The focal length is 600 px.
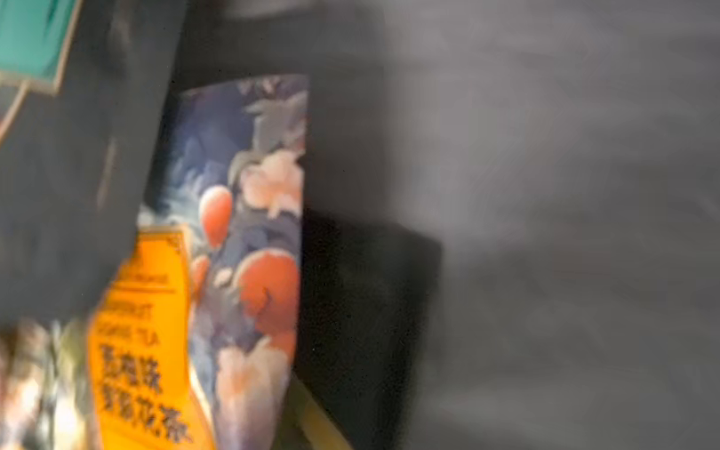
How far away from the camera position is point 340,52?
9.5cm

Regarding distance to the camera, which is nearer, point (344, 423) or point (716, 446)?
point (716, 446)

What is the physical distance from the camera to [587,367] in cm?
9.7

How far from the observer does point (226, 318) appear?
0.271 feet

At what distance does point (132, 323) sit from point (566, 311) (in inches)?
2.59

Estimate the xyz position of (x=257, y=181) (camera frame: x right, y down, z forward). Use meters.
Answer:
(-0.015, -0.006, 0.084)

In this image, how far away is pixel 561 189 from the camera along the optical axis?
0.091 m

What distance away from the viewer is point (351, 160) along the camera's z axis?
0.100m

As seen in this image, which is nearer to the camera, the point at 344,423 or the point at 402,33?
the point at 402,33

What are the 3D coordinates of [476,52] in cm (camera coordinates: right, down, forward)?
(1.5, -2.3, 8.9)

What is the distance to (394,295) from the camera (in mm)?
104

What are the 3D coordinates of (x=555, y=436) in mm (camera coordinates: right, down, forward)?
(28, 30, 102)

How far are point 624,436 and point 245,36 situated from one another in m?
0.082

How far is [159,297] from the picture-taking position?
8.9cm

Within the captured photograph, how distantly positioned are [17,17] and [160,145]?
0.106ft

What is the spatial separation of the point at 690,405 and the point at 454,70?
0.053 metres

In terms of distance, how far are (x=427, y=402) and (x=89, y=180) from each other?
6.6 centimetres

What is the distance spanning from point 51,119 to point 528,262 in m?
0.077

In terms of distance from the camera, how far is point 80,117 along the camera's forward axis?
0.287 ft

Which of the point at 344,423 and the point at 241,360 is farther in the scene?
the point at 344,423

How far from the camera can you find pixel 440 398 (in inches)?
4.20
